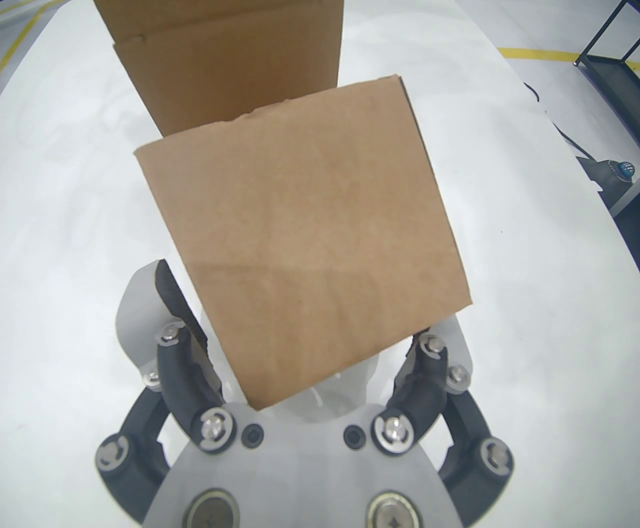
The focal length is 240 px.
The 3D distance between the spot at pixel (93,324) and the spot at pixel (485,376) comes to 24 centimeters.
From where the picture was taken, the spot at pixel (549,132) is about 22 centimeters away.
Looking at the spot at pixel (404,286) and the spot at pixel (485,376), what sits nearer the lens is the spot at pixel (404,286).
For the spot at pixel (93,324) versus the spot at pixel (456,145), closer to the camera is the spot at pixel (93,324).
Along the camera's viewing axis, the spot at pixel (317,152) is 7 centimeters out.
